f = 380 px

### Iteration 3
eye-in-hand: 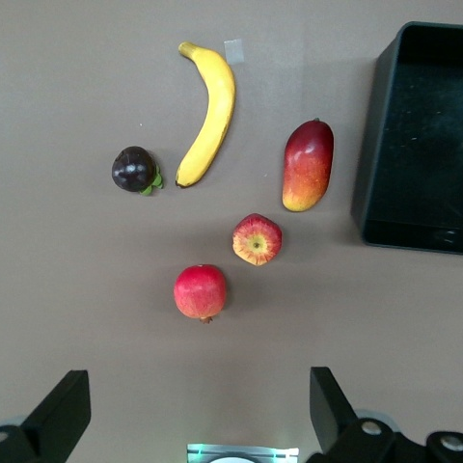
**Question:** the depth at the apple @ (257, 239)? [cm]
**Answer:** Roughly 50.7 cm from the viewpoint.


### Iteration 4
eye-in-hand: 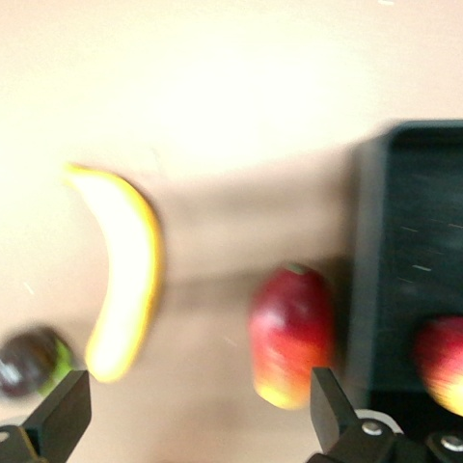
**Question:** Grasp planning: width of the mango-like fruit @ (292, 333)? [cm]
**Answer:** 6.8 cm wide.

